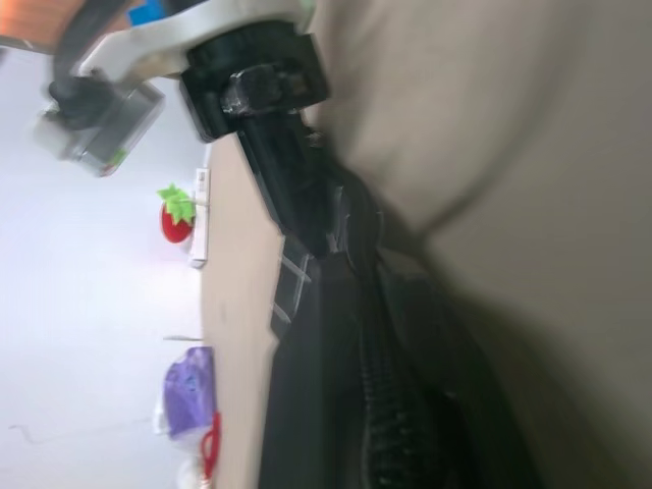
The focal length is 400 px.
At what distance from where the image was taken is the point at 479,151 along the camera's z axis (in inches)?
4.67

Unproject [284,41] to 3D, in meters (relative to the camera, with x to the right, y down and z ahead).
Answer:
(-0.017, -0.087, 0.169)

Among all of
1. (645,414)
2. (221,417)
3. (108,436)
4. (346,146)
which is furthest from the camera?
(108,436)

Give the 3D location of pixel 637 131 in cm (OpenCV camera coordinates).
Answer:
(6.3, -2.3, 8.0)

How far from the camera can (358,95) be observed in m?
0.196

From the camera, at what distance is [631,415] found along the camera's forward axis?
0.243ft

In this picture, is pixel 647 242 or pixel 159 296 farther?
pixel 159 296

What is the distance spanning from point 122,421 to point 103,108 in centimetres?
61.4

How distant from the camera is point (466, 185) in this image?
0.399 feet

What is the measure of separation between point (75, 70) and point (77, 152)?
3.0 cm

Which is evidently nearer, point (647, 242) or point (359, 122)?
point (647, 242)

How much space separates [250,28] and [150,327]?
67.6 cm

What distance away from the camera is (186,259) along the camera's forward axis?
0.832 m

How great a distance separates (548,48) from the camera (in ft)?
0.329

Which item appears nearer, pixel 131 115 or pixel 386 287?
pixel 386 287

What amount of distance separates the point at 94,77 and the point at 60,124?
0.071ft

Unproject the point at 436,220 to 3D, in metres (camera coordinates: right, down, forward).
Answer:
(0.037, -0.009, 0.133)

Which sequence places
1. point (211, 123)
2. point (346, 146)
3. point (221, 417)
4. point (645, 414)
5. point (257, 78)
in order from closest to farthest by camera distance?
point (645, 414) → point (257, 78) → point (211, 123) → point (346, 146) → point (221, 417)

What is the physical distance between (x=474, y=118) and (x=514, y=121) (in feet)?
0.051

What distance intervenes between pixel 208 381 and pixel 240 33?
499 mm

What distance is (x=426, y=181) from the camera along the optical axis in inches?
5.51

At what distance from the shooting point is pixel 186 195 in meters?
0.770

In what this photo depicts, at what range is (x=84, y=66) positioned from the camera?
0.480 feet
